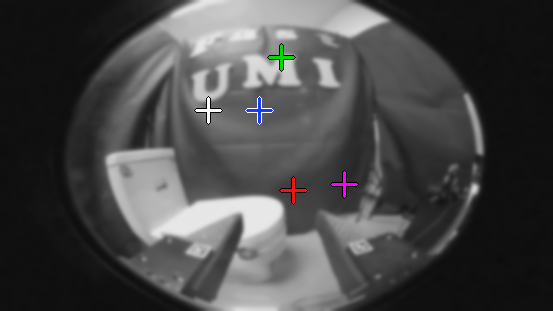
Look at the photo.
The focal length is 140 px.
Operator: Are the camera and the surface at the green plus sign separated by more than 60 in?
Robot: no
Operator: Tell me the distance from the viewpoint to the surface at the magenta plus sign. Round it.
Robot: The camera is 38 in from the surface at the magenta plus sign.
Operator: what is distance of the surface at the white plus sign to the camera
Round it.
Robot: 31 in, roughly.
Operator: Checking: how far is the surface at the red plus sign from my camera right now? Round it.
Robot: I'd estimate 35 in.
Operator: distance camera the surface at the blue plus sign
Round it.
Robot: Maybe 33 in.
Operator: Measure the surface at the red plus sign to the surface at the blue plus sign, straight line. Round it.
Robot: Somewhere around 25 in.
